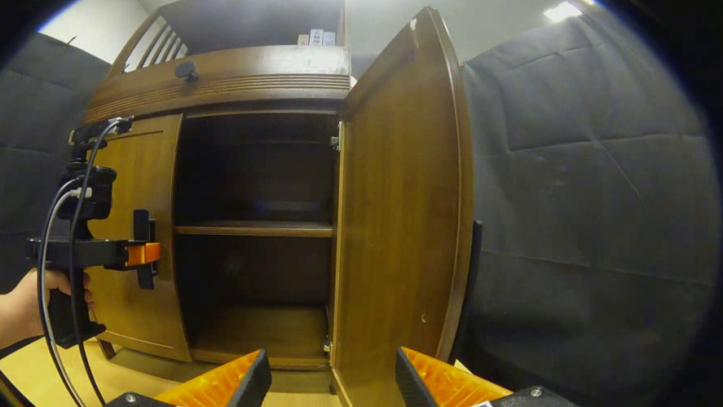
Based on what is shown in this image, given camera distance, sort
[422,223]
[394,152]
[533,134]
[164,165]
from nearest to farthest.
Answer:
[422,223]
[394,152]
[164,165]
[533,134]

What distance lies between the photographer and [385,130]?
22.8 centimetres

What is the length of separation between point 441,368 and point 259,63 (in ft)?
1.683

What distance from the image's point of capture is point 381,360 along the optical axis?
0.201 meters

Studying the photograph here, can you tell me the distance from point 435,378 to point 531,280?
0.687 metres

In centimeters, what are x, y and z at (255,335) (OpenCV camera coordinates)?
(-23.1, 32.8, 47.5)

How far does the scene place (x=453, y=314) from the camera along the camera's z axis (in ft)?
0.400

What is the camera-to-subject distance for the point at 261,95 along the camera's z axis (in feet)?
1.215

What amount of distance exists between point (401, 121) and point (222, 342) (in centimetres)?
55.4

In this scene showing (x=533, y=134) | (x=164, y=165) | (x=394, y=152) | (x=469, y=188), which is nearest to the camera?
(x=469, y=188)

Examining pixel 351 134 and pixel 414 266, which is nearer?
pixel 414 266

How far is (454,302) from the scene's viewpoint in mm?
122

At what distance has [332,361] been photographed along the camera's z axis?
38.1 centimetres

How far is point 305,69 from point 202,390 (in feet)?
1.579

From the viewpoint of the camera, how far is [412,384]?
0.095m

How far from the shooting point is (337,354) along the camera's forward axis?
36.2cm

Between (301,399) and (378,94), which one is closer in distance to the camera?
(378,94)

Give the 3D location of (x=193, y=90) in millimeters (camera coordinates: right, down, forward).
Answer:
(-276, -235, 347)

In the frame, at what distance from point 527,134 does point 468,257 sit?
0.819 meters

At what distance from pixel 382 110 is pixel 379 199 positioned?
0.096 metres

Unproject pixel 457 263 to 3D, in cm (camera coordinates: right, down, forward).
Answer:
(4.9, 3.2, 12.3)

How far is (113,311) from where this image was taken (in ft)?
0.943

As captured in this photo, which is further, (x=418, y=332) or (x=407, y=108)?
(x=407, y=108)
